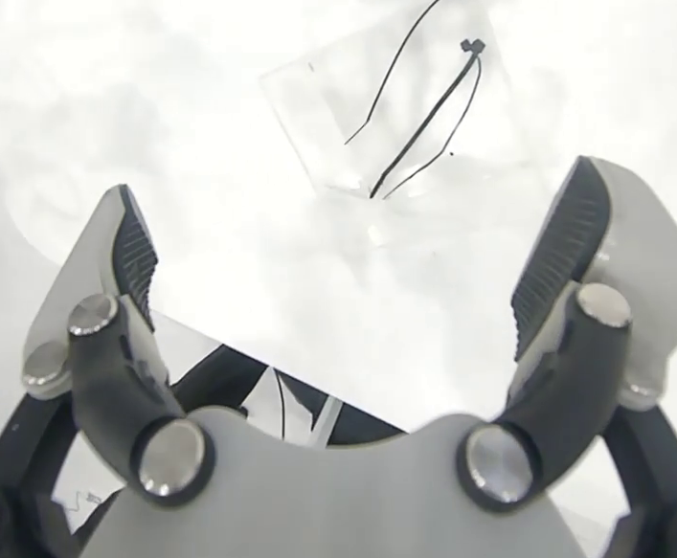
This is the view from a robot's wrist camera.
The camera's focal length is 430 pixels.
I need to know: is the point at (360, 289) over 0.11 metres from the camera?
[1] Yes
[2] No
1
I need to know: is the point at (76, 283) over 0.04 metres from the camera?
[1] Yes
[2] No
1
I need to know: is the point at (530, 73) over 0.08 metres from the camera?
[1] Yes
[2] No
1
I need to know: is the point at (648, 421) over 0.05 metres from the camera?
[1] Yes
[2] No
1
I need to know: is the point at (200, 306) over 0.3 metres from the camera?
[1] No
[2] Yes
2
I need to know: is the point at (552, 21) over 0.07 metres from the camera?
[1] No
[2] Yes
2
